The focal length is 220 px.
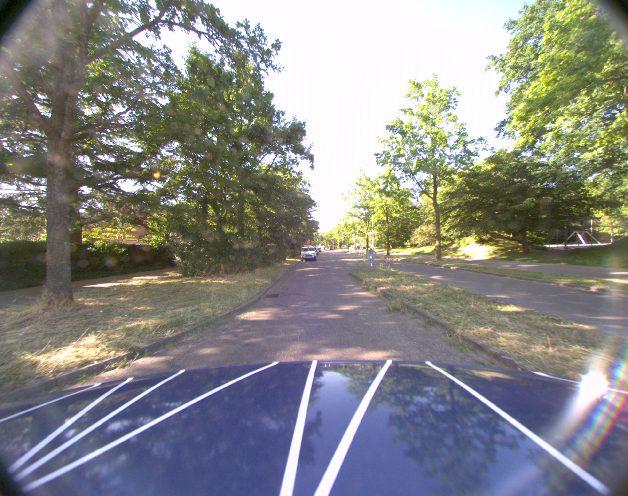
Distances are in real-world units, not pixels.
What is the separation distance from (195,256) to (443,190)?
22.5 metres

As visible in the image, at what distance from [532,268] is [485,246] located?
10942mm

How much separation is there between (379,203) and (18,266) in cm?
3037

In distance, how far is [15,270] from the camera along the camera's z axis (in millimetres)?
10294

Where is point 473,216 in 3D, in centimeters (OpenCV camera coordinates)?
(1502, -327, 2098)

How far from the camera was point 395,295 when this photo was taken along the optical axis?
6.56 m

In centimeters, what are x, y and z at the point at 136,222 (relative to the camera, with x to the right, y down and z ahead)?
(-1400, -218, 1727)

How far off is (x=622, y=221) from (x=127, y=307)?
31589mm

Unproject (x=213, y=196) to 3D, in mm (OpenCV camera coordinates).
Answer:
(-4448, -2361, 9651)

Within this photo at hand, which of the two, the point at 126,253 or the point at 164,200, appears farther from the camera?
the point at 126,253

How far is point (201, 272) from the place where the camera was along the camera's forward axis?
11.3 m

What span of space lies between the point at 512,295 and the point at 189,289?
11.2 m

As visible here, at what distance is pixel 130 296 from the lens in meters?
7.52

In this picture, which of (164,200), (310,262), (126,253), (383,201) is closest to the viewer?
(164,200)

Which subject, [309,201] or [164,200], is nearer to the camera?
[164,200]

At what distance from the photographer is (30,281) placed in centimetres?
1059

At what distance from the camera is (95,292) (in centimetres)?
863

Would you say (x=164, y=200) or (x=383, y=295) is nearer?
(x=383, y=295)

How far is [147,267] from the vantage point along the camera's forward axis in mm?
17863

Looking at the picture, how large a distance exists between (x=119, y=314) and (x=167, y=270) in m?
14.6

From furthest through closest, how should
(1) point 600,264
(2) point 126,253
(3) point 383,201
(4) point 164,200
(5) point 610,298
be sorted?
(3) point 383,201, (2) point 126,253, (1) point 600,264, (4) point 164,200, (5) point 610,298

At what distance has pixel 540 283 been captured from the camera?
28.6ft

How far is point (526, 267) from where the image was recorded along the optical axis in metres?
13.3
